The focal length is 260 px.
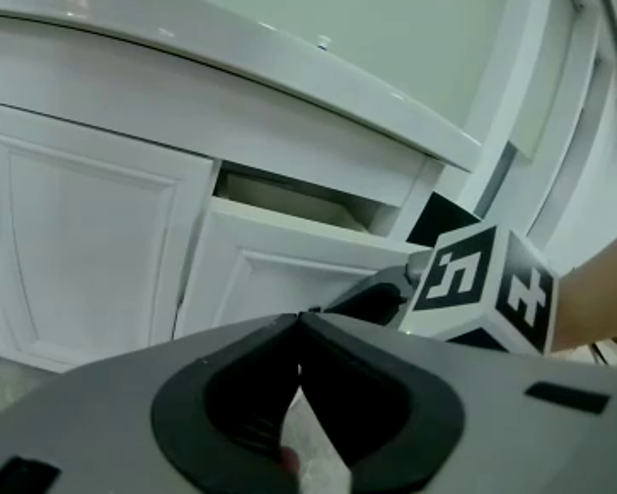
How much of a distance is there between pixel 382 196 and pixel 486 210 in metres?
2.041

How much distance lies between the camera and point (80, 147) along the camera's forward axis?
0.198 meters

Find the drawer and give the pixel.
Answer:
[292,222]

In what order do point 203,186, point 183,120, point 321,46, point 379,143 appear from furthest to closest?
point 321,46 > point 379,143 > point 203,186 > point 183,120

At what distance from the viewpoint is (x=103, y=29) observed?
0.127 m

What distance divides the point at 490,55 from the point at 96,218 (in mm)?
1636

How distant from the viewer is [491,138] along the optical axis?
1034 millimetres

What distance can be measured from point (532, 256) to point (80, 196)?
0.400 metres

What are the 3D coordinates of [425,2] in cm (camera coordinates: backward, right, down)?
(-69.5, 49.2, -94.8)

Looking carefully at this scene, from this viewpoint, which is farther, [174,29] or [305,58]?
[305,58]

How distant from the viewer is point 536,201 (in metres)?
1.552

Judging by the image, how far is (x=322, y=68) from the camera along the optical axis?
20.3 centimetres

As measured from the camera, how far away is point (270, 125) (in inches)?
10.00

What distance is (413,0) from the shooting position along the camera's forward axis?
68.2cm

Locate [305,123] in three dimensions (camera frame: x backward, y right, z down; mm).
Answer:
(-265, -2, -138)

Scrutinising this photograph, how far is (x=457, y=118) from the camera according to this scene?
1.070 m

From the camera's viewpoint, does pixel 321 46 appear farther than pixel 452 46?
No

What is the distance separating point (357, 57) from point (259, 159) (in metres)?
0.795
